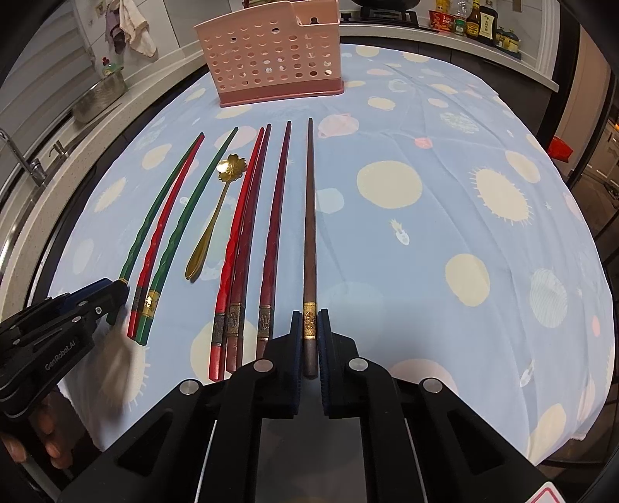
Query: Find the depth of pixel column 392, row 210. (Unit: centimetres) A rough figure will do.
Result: 16 cm
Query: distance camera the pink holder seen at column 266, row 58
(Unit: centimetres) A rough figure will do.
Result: 22 cm
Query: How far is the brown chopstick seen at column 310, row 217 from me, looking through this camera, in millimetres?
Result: 160 mm
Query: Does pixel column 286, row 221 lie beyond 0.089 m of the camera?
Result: yes
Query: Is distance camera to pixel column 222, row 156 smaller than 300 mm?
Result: yes
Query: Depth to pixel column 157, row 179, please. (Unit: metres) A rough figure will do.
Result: 0.22 m
